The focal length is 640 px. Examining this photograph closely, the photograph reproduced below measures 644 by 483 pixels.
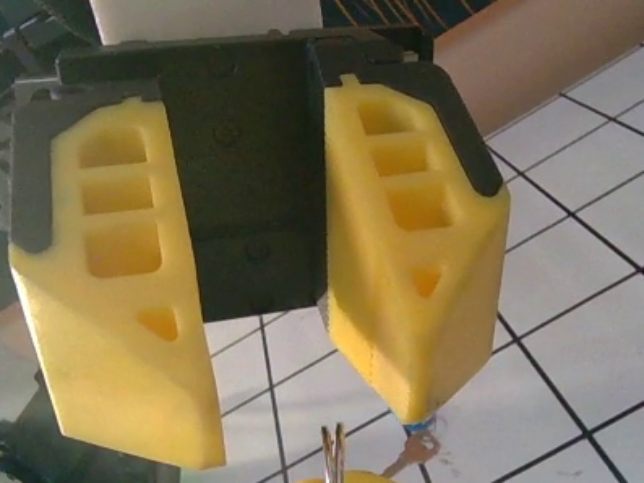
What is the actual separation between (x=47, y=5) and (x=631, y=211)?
0.455 metres

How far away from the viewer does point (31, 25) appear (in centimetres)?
21.9

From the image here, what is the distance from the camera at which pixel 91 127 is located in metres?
0.113

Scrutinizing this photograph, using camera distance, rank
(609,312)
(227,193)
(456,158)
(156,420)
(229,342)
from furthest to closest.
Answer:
(229,342), (609,312), (227,193), (456,158), (156,420)

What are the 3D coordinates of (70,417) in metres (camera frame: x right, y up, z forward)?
(-0.038, -0.027, 0.096)

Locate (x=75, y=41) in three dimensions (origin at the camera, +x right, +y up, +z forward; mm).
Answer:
(-83, 67, 219)

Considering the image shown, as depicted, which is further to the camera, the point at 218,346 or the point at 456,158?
the point at 218,346

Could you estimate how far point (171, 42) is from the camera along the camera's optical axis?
13.5cm

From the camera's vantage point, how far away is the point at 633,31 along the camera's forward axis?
75.5 centimetres

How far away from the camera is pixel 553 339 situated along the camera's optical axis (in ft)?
1.467

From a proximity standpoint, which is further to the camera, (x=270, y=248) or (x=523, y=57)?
(x=523, y=57)

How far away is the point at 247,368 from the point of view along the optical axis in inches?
24.22

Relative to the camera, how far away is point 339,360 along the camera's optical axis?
55.1 centimetres

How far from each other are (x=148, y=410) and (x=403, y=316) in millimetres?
37

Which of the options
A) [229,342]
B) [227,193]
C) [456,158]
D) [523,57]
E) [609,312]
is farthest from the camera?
[523,57]

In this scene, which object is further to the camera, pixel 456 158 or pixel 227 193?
pixel 227 193

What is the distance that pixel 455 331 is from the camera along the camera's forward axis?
93mm

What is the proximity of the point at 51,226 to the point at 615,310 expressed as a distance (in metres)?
0.424

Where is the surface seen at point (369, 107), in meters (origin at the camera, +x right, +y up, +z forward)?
(0.009, 0.025, 0.123)

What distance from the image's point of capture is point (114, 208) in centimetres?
10.4

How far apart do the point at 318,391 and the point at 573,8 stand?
52.4cm

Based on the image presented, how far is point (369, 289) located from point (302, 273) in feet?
0.186
